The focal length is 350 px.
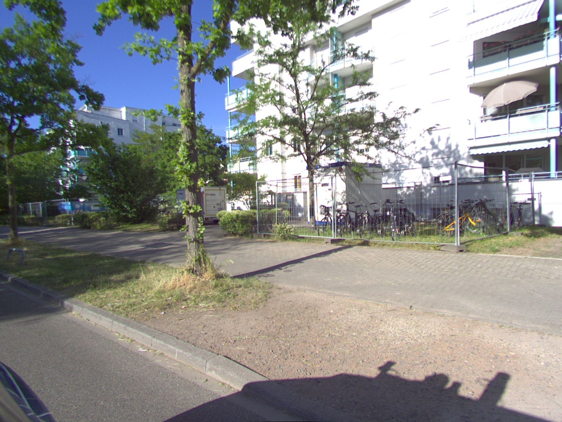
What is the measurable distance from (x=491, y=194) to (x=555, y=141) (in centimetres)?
294

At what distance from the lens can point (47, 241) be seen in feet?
54.7

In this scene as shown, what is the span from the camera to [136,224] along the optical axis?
2254 centimetres

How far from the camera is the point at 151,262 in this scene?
8.82 meters

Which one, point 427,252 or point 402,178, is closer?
point 427,252

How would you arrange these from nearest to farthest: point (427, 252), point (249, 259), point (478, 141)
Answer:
1. point (427, 252)
2. point (249, 259)
3. point (478, 141)

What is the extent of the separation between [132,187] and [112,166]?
81.9 inches

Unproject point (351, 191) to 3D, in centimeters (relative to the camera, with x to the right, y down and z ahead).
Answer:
(320, -88, 1584)

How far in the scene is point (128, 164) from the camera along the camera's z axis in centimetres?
2159

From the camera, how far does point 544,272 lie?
549 cm

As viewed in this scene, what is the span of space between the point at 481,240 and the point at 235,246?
669cm

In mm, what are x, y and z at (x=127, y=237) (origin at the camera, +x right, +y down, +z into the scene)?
(-6786, 1140, 15799)

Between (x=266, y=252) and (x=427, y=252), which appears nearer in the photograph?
(x=427, y=252)

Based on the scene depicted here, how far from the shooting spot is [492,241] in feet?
28.3

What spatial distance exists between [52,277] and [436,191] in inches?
637

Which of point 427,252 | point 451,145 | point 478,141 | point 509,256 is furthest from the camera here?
point 451,145

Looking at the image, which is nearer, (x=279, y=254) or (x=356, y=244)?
(x=279, y=254)

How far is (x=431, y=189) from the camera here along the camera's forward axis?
57.7 ft

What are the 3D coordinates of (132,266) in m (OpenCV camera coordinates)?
(-3.51, 1.27, 8.47)

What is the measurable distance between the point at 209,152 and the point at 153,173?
1970cm

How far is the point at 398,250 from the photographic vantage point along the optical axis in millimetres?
8365

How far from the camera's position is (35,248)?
13173 millimetres

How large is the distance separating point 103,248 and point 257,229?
5.47m
